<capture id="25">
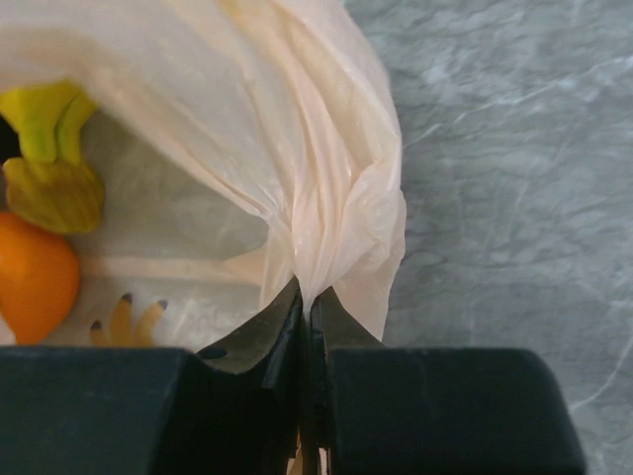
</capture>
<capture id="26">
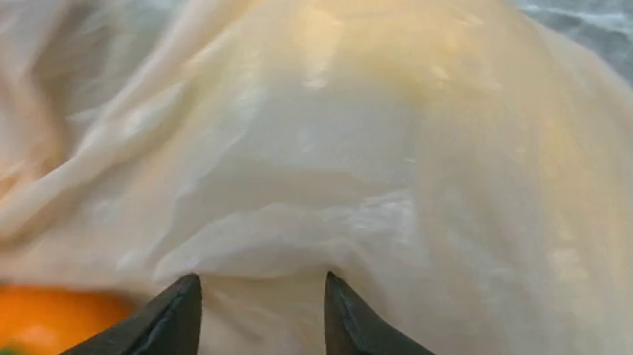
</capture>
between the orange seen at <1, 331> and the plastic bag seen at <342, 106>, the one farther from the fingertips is the orange.
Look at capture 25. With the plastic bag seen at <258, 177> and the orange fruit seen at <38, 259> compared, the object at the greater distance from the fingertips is the orange fruit.
